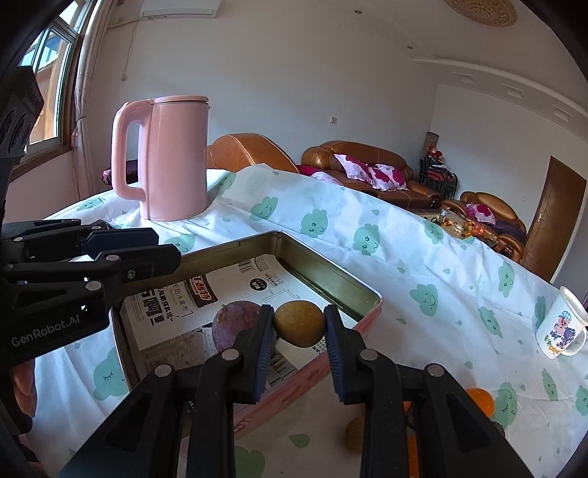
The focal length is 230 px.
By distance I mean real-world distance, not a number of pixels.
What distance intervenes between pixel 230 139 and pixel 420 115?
384.4 centimetres

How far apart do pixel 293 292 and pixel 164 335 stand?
13.8 cm

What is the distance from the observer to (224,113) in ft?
6.25

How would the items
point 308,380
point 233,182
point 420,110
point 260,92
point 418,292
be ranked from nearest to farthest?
1. point 308,380
2. point 418,292
3. point 233,182
4. point 260,92
5. point 420,110

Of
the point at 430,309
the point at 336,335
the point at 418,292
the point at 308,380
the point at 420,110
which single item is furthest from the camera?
the point at 420,110

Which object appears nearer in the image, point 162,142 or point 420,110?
point 162,142

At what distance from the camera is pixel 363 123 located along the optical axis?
9.082 feet

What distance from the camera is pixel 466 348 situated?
18.9 cm

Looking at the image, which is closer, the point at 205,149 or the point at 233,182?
the point at 205,149

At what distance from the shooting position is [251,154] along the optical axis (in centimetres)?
118.9

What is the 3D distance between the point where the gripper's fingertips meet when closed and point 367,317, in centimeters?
6.2

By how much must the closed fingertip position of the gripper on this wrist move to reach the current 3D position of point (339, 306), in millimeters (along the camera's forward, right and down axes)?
(101, 43, 20)

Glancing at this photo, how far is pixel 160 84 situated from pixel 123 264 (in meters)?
2.39

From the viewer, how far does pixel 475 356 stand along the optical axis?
17.7 centimetres

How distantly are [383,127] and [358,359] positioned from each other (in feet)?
12.32

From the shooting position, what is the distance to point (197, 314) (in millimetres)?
190

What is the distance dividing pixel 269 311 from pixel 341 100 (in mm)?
3145

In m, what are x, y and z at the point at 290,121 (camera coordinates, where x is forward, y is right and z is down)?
(2.301, -0.074, -1.534)

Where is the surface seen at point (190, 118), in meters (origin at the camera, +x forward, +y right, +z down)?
(0.281, -0.169, -0.213)

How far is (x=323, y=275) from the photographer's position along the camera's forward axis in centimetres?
23.5

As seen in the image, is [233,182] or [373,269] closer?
[373,269]

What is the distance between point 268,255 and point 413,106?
14.294 ft

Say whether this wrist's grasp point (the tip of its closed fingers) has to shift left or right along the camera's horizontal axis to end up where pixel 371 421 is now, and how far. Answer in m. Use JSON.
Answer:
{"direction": "right", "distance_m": 0.019}

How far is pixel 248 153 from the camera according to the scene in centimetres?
119.4

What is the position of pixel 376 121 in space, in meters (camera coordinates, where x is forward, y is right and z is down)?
(2.854, 1.215, -2.003)

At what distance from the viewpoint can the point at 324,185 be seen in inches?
16.26

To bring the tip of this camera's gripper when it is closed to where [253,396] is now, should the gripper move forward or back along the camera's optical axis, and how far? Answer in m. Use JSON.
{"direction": "back", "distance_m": 0.065}
